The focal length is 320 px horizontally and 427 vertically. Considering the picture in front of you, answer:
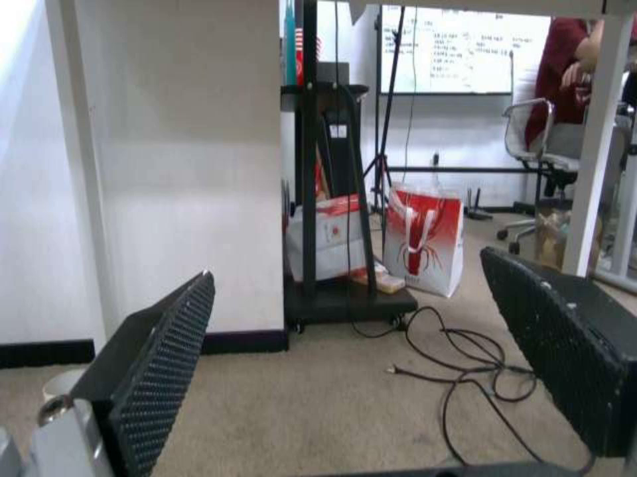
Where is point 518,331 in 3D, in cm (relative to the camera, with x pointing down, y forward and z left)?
(2.1, 10.0, -6.2)

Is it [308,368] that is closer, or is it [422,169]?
[308,368]

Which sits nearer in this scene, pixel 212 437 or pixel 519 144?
pixel 212 437

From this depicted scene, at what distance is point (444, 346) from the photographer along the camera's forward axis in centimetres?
93.8

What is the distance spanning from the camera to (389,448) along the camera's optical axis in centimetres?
61.1

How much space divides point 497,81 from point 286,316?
2.61m

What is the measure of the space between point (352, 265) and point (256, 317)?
1.122ft

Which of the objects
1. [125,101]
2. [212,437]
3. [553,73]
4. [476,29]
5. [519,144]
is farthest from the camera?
[476,29]

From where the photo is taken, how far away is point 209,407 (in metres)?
0.70

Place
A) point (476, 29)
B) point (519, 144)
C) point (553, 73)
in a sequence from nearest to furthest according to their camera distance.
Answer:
point (553, 73), point (519, 144), point (476, 29)

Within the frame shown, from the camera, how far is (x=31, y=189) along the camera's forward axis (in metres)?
0.76

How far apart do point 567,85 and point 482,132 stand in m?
1.48

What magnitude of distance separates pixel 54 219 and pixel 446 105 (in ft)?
9.54

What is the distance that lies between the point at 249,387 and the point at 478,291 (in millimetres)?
1015

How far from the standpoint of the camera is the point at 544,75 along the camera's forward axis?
1.72m

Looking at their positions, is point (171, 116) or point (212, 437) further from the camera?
point (171, 116)

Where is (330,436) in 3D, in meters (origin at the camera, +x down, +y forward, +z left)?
(0.288, 0.641, -0.025)

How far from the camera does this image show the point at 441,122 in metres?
2.92

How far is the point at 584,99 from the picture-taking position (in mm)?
1697

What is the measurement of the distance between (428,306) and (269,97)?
29.90 inches

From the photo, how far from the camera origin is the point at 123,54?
0.73 metres

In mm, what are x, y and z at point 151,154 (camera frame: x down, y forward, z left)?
(-160, 776, 400)

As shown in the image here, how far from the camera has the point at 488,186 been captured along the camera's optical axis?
3.11m
